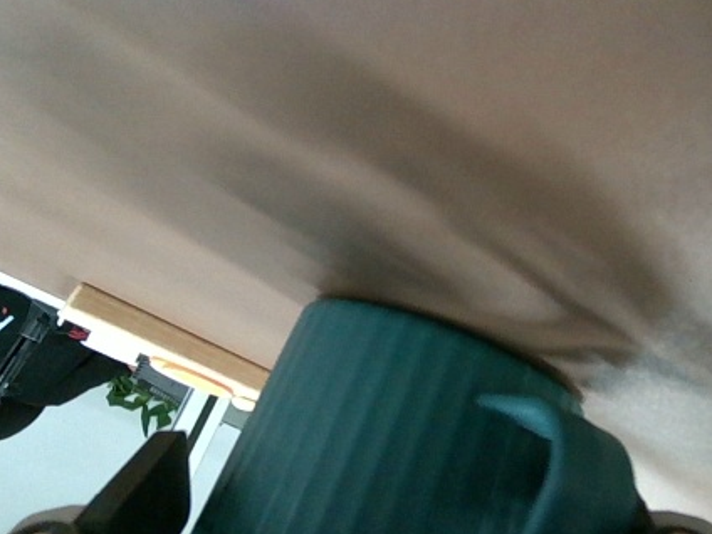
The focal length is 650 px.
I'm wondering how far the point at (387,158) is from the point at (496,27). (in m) 0.036 m
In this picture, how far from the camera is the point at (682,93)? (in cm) 5.8 cm
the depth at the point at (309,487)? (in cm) 13.4 cm
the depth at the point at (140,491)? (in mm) 132 mm
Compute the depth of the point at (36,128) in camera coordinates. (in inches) 6.3 in
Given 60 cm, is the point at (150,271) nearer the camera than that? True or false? true
